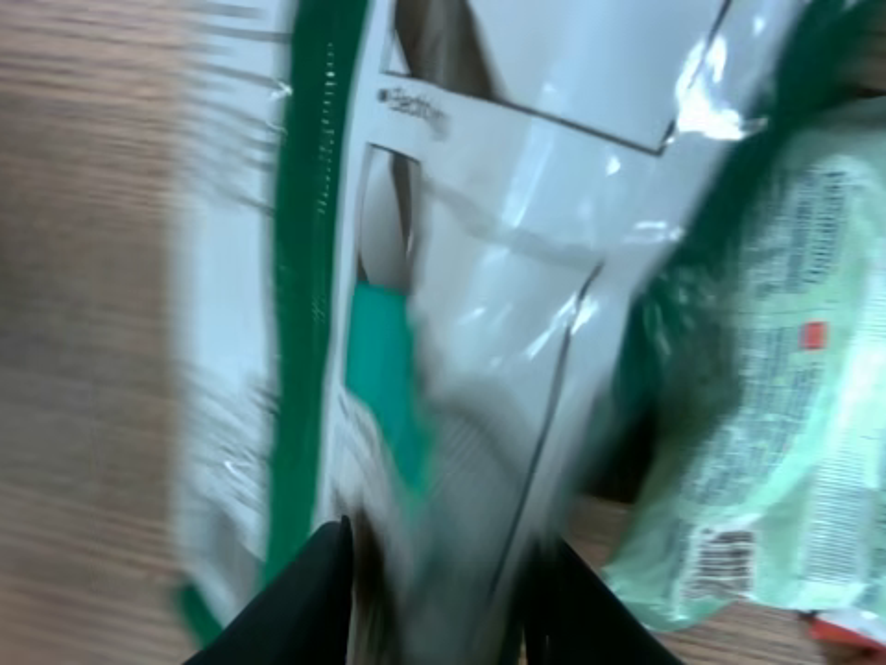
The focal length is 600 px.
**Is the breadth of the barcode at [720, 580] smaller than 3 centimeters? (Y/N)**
Y

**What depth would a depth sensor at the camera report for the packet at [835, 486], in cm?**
12.2

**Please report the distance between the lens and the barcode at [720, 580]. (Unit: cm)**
12.9

